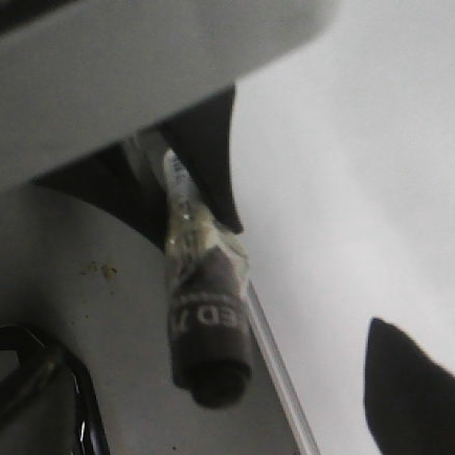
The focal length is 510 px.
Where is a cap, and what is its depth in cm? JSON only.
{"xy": [220, 387], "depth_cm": 11.9}
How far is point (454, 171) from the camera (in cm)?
30.8
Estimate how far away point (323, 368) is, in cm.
38.3
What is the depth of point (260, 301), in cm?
42.9
